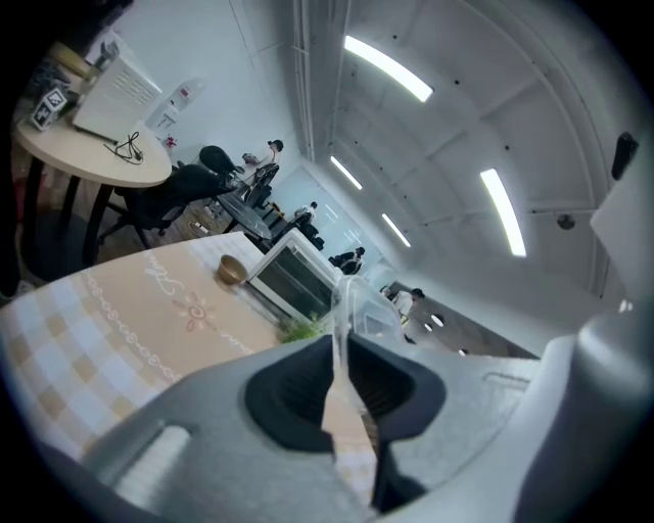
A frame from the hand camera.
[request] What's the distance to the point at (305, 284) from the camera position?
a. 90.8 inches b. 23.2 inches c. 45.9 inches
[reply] b
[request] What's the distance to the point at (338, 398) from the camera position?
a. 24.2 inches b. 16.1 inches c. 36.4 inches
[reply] b
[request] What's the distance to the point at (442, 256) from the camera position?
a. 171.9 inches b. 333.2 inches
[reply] a
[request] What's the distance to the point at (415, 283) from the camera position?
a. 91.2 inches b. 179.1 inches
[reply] b
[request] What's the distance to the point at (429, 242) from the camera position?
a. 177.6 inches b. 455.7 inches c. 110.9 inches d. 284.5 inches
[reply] a
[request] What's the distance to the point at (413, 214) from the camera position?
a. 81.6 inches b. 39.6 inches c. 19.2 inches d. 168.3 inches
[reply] d
